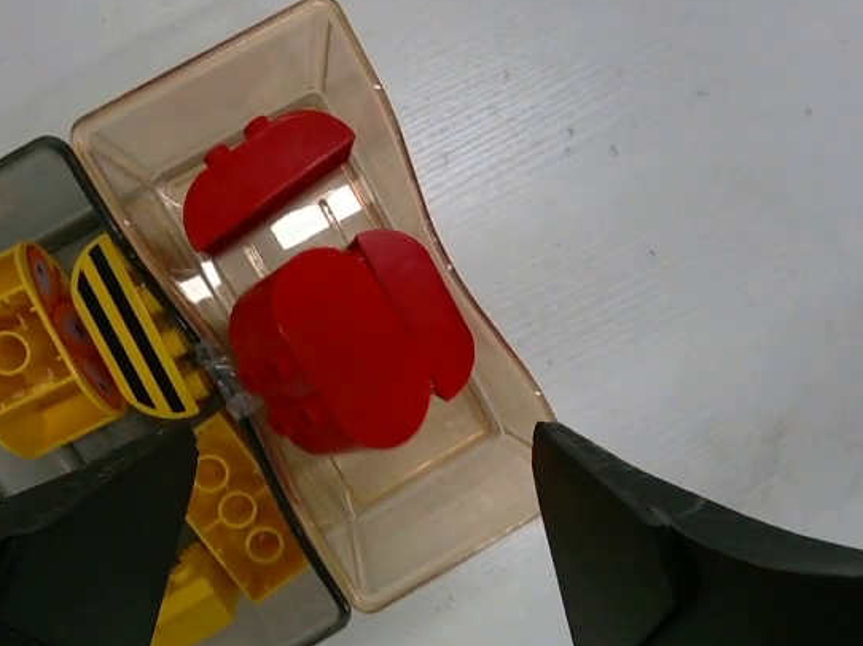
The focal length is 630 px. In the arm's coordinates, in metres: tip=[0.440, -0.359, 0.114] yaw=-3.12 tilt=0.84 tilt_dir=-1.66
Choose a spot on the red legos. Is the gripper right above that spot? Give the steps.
Red legos: pixel (339, 350)
Where the gripper would land: (351, 420)
Offset right in the image: about -0.003 m
Offset up in the image: about 0.019 m
Image right, in the arm's axes = (cos(yaw), sin(yaw)) = (cos(-3.12), sin(-3.12)) = (-1.000, -0.022)
Image up, in the arm's axes = (-sin(yaw), cos(yaw)) = (0.022, -1.000)
Move = offset right * image right + offset up * image up = -0.003 * (-1.000, -0.022) + 0.019 * (0.022, -1.000) = (0.003, -0.019) m
Goal = tip + move = (0.440, -0.359) + (0.003, -0.019) = (0.443, -0.378) m
Length of the move = sqrt(0.003^2 + (-0.019)^2) = 0.019 m
Lined up (within 0.02 m)? 0.019 < 0.02, so yes
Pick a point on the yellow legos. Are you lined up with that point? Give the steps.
Yellow legos: pixel (5, 360)
Where the gripper would land: (351, 420)
Offset right in the image: about -0.101 m
Offset up in the image: about 0.017 m
Image right, in the arm's axes = (cos(yaw), sin(yaw)) = (cos(-3.12), sin(-3.12)) = (-1.000, -0.022)
Image up, in the arm's axes = (-sin(yaw), cos(yaw)) = (0.022, -1.000)
Move = offset right * image right + offset up * image up = -0.101 * (-1.000, -0.022) + 0.017 * (0.022, -1.000) = (0.101, -0.015) m
Goal = tip + move = (0.440, -0.359) + (0.101, -0.015) = (0.541, -0.374) m
Length of the move = sqrt(0.101^2 + (-0.015)^2) = 0.102 m
Lined up (within 0.02 m)? 0.102 >= 0.02, so no
